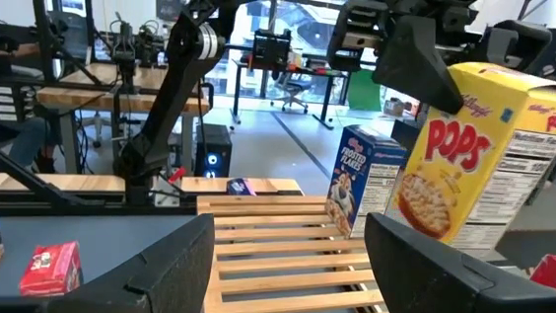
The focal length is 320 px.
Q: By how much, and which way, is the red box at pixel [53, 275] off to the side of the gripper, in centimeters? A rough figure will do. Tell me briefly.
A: Roughly 24 centimetres left.
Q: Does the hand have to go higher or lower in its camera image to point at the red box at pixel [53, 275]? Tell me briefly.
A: Needs to go down.
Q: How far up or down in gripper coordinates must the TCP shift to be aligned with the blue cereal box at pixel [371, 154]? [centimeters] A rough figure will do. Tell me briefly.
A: You'd move 4 centimetres down.
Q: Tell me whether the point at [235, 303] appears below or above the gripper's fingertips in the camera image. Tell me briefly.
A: In the camera image, the point at [235, 303] is below the gripper's fingertips.
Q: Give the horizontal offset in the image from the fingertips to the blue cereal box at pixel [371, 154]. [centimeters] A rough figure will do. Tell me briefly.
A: 10 centimetres right.
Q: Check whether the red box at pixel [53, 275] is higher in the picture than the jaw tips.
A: No.
